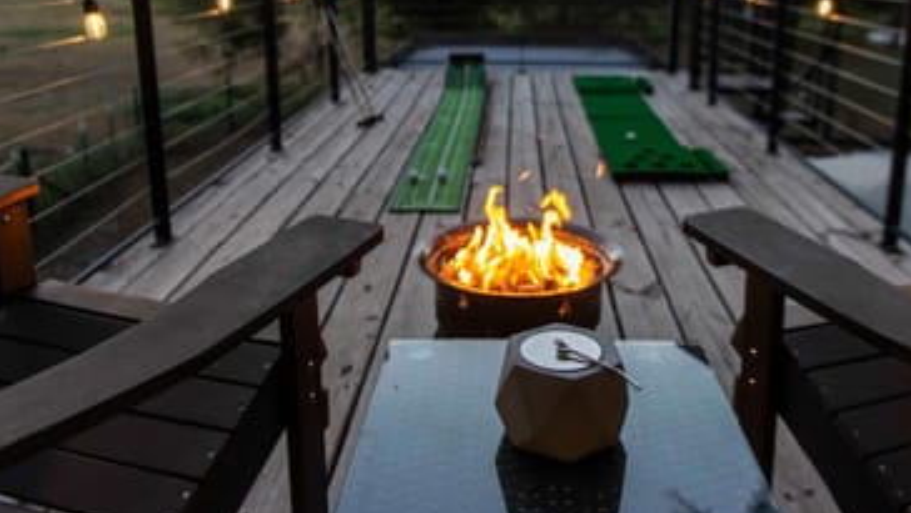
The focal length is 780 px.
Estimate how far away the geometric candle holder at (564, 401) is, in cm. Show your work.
Edge pixels: (496, 389), (632, 389)
Physical span ≈ 17.0 cm
Apparent span = 632 - 496 = 136 px
Depth = focal length × physical span / apparent span = 780 × 17.0 / 136 = 97.5 cm
